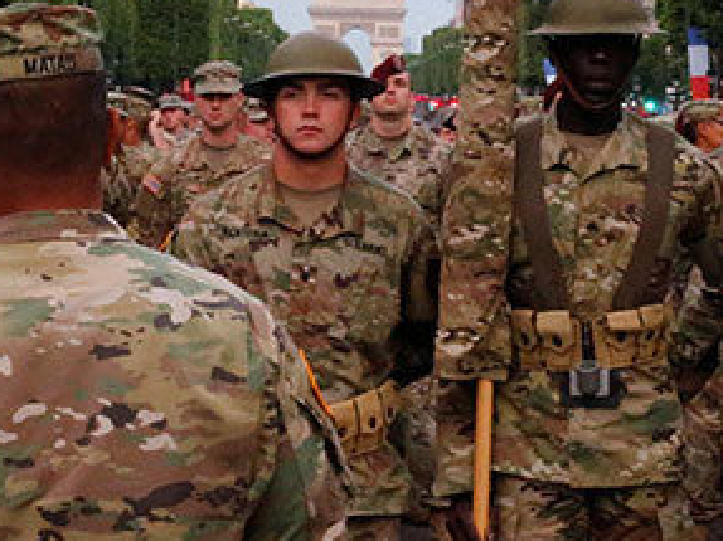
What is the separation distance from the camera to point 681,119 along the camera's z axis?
41.0 feet

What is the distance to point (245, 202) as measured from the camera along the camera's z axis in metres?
5.05

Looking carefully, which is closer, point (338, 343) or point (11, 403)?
point (11, 403)

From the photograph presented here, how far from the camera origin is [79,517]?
2521mm

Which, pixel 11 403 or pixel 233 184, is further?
pixel 233 184

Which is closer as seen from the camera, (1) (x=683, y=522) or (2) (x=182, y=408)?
(2) (x=182, y=408)

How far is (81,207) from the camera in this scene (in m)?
2.70

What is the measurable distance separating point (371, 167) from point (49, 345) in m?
8.38

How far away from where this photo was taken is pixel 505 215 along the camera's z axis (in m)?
4.61

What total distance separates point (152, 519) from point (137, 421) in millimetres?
135

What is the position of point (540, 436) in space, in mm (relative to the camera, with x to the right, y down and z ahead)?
(456, 423, 4696)

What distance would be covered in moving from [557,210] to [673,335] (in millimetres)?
552

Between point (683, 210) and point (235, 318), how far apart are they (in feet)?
8.02

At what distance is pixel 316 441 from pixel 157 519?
28 centimetres

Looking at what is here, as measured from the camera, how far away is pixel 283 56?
17.0 feet

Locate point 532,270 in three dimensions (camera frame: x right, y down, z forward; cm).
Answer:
(44, 0, 475)

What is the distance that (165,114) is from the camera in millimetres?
17203

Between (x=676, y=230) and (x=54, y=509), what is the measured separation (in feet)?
8.68

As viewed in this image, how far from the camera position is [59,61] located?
2675 millimetres

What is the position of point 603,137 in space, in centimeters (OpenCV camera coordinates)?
(64, -35, 482)

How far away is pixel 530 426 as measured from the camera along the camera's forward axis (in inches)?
186
